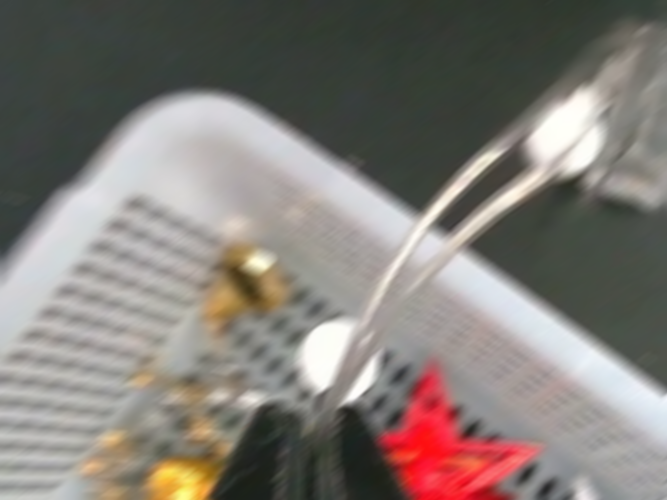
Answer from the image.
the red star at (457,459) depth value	33.3 centimetres
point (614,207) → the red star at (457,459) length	12.9 centimetres
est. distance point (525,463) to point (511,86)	16.7 centimetres
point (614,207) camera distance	34.8 centimetres
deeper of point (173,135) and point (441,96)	Point (441,96)
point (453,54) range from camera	36.7 centimetres
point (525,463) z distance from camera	33.8 centimetres
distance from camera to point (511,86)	36.0 centimetres
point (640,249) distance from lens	34.4 centimetres
